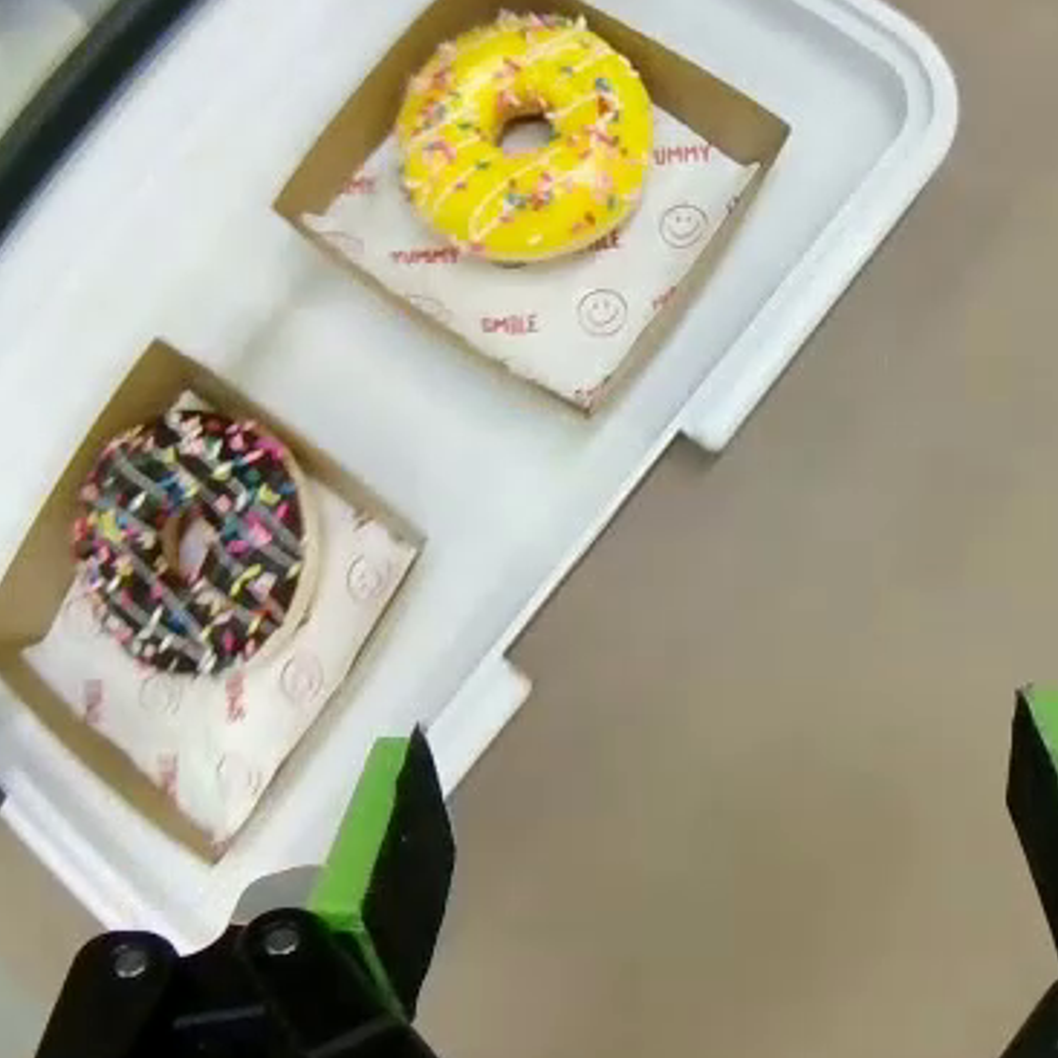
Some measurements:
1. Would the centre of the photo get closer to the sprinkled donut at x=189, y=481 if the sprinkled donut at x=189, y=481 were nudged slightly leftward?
No
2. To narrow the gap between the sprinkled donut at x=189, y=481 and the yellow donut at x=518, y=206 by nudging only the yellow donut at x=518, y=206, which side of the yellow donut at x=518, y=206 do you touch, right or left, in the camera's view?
Right
